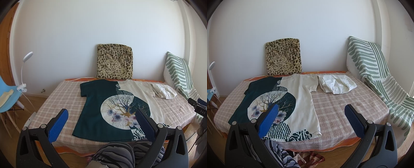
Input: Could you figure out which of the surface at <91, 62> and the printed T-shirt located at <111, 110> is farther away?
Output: the surface at <91, 62>
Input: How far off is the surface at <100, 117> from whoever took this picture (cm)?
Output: 35.3 cm
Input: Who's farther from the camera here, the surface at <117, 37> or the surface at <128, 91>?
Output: the surface at <117, 37>
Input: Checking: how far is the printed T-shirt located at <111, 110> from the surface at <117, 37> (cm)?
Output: 69.1 cm
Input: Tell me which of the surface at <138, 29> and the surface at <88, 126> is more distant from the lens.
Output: the surface at <138, 29>
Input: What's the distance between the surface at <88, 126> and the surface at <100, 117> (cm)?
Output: 7.4 cm
